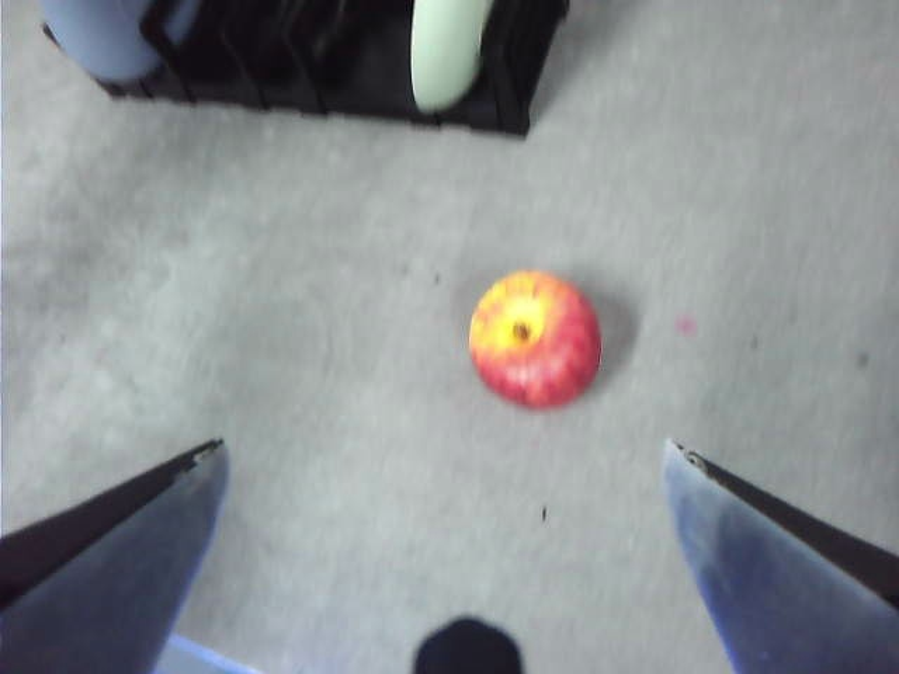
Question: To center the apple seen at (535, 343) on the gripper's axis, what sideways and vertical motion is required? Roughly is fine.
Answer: The alignment correction needed for the apple seen at (535, 343) in the end effector's frame is 4 cm to the right and 5 cm down.

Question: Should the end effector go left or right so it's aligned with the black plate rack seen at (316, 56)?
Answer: Left, I think.

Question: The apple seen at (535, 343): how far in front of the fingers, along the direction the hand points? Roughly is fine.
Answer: Estimated 19 cm.

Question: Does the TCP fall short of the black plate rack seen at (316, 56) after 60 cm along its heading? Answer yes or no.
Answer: No

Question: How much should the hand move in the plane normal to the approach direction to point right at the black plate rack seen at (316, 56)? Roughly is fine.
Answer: Move the gripper 11 cm to the left and 9 cm up.

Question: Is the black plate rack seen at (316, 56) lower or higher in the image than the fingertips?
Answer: In the image, the black plate rack seen at (316, 56) appears higher than the fingertips.

